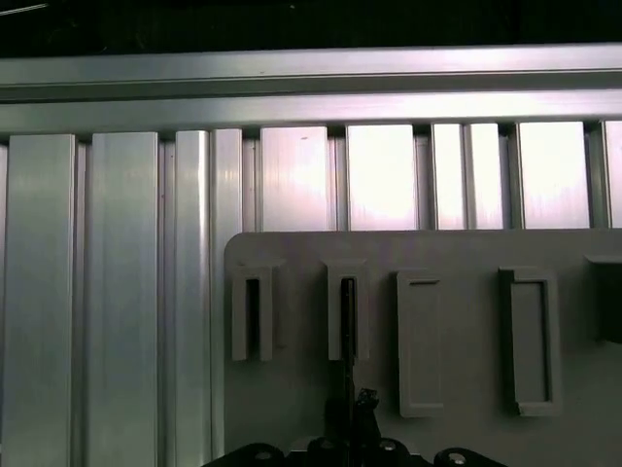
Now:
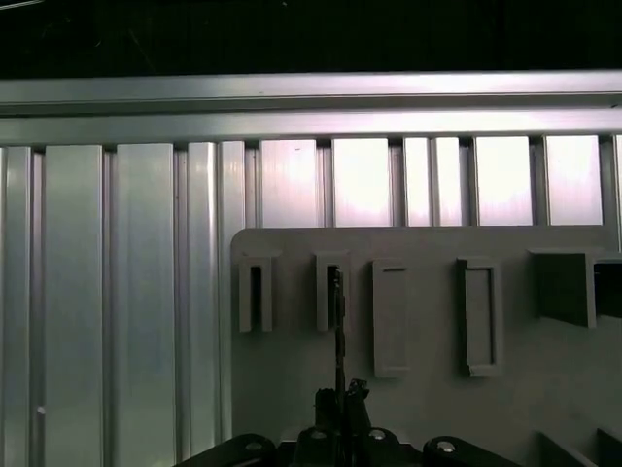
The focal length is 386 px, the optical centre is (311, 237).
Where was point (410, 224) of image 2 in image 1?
[440, 227]
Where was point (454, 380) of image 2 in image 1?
[497, 420]
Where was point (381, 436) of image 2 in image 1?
on the gripper
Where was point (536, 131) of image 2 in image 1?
[593, 115]
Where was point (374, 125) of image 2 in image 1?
[396, 110]
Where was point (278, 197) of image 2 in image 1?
[281, 195]
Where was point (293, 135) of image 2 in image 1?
[300, 122]
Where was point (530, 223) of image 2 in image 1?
[586, 225]
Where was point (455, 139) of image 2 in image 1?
[493, 126]
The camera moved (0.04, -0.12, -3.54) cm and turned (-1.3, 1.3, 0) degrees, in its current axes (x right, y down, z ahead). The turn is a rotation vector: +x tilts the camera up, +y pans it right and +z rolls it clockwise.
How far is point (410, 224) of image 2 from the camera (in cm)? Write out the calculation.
In image 1: (440, 227)
Lens distortion: small
Without the rotation = (440, 227) rotated by (1.3, -1.3, 0) degrees = (430, 218)
Disparity in x = 430 − 410 = 20 px
Pixels from centre = 430 − 311 = 119 px
Depth = (focal length × move right − pixels from centre × move ahead) / disparity = (386 × 0.04 − 119 × (-3.54)) / 20 = (15.44 − (-421.26)) / 20 = 436.7 / 20 = 21.8 cm
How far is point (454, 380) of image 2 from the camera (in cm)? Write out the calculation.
In image 1: (497, 420)
Lens distortion: small
Without the rotation = (497, 420) rotated by (1.3, -1.3, 0) degrees = (484, 408)
Disparity in x = 484 − 454 = 30 px
Pixels from centre = 484 − 311 = 173 px
Depth = (focal length × move right − pixels from centre × move ahead) / disparity = (386 × 0.04 − 173 × (-3.54)) / 30 = (15.44 − (-612.42)) / 30 = 627.86 / 30 = 20.9 cm
